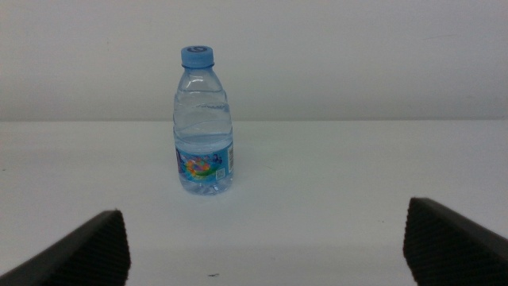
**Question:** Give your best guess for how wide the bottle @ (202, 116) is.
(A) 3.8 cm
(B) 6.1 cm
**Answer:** (B)

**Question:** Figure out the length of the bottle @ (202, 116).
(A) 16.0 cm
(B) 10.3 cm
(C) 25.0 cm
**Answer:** (A)

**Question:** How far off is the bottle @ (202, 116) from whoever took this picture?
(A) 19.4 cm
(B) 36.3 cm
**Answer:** (B)

